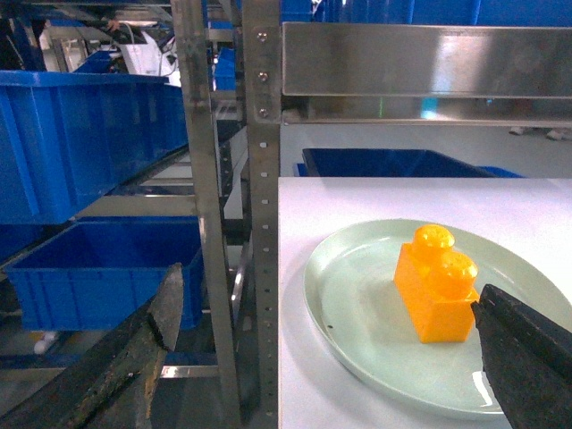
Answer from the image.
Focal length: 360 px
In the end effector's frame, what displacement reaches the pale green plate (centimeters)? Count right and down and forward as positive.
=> 2.8, 11.7, 11.3
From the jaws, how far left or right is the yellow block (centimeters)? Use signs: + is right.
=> 7.9
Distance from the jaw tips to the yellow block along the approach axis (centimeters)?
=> 9.4
